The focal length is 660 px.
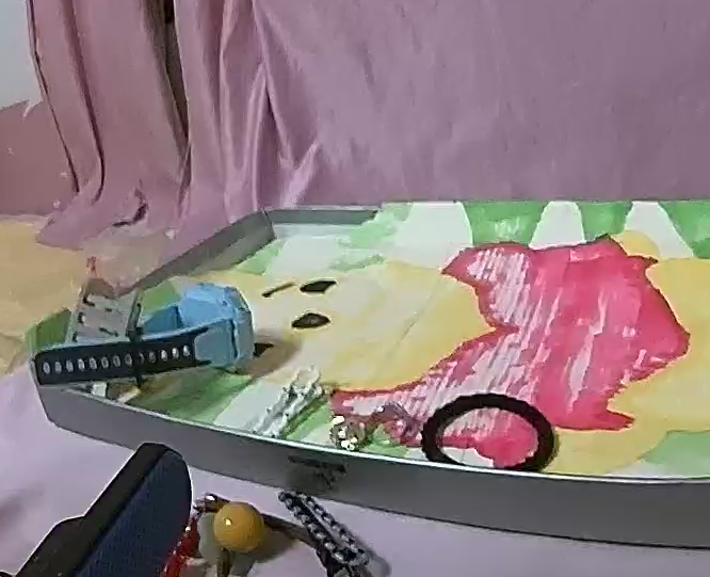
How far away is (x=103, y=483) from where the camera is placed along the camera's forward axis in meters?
0.27

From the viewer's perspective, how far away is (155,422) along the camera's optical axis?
263mm

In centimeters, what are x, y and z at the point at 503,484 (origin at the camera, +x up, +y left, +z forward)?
(-6.3, -4.6, 19.9)

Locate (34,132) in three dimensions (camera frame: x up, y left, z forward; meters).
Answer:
(0.474, 1.035, 1.870)

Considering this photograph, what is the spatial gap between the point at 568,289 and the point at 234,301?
18.9 centimetres

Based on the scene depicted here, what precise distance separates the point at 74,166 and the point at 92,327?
1730mm

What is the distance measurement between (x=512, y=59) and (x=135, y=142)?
105.0cm

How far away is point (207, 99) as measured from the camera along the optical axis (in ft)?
3.83

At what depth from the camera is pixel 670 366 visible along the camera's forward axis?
285mm

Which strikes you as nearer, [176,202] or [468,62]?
[468,62]

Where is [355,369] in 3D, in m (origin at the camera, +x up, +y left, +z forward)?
(-0.041, 0.000, 0.330)

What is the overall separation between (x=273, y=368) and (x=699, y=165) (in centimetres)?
82.4

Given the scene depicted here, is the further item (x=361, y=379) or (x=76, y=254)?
(x=76, y=254)

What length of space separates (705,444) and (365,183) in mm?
849

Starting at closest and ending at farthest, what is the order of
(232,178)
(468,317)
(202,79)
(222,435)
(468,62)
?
1. (222,435)
2. (468,317)
3. (468,62)
4. (232,178)
5. (202,79)

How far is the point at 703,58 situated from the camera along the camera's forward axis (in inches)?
32.96

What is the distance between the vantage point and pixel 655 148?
91.5 cm

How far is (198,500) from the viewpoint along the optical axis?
25.8cm

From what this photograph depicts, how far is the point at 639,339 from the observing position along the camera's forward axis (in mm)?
311

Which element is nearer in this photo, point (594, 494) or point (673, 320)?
point (594, 494)

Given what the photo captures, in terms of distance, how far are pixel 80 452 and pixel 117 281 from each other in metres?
1.07

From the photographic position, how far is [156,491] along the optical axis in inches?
3.76

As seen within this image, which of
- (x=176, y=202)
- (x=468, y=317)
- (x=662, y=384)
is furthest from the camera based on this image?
(x=176, y=202)
